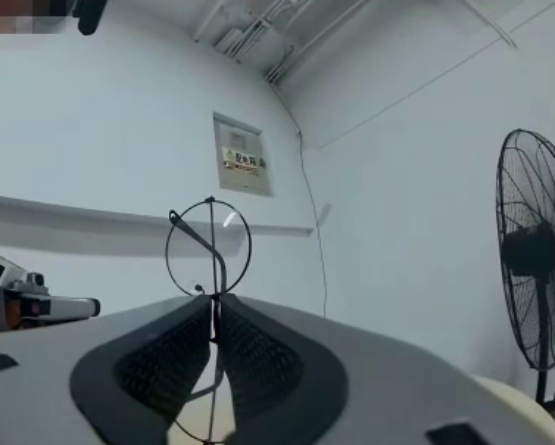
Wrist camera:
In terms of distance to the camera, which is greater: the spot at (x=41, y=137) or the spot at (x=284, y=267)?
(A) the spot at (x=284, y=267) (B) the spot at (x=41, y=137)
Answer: (A)
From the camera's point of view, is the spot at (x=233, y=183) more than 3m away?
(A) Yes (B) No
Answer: (B)
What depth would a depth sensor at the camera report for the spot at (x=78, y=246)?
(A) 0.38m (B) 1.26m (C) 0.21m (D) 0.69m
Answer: (D)
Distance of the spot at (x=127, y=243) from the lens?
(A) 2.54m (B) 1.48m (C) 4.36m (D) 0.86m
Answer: (D)
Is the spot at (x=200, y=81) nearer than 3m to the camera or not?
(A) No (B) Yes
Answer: (B)
